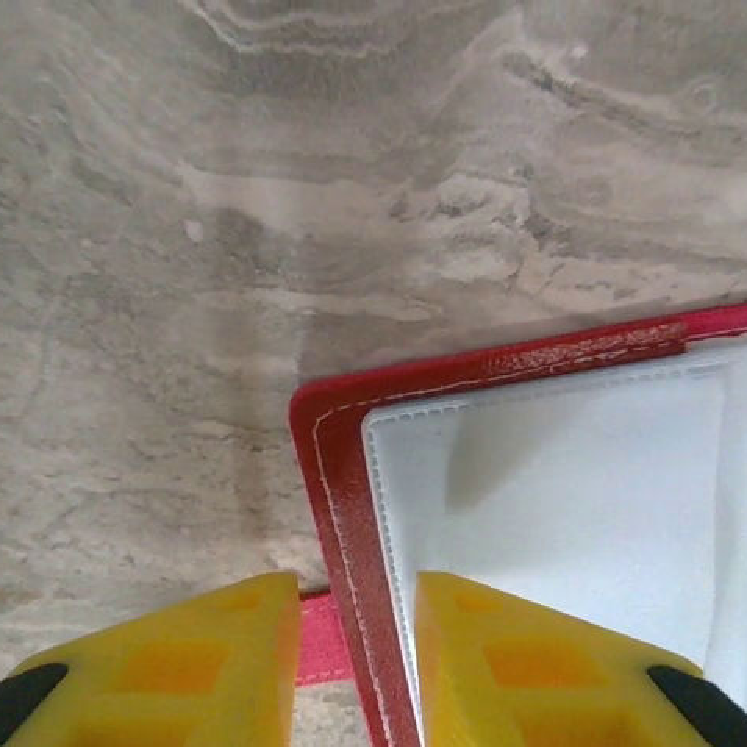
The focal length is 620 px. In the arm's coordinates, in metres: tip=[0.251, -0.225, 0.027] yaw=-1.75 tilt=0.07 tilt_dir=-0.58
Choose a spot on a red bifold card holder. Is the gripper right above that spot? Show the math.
Red bifold card holder: pixel (633, 477)
Going straight down, the gripper lands at: (355, 554)
Error right in the picture ~ 0.044 m
Error up in the picture ~ 0.017 m
Picture right, in the arm's axes = (cos(yaw), sin(yaw)) = (cos(-1.75), sin(-1.75)) = (-0.178, -0.984)
Picture up, in the arm's axes = (-sin(yaw), cos(yaw)) = (0.984, -0.178)
Move = error right * picture right + error up * picture up = 0.044 * (-0.178, -0.984) + 0.017 * (0.984, -0.178) = (0.009, -0.046) m
New position = tip + move = (0.251, -0.225) + (0.009, -0.046) = (0.260, -0.271) m
Distance to move = sqrt(0.009**2 + (-0.046)**2) = 0.047 m
Lined up (within 0.02 m)? 0.047 >= 0.02, so no
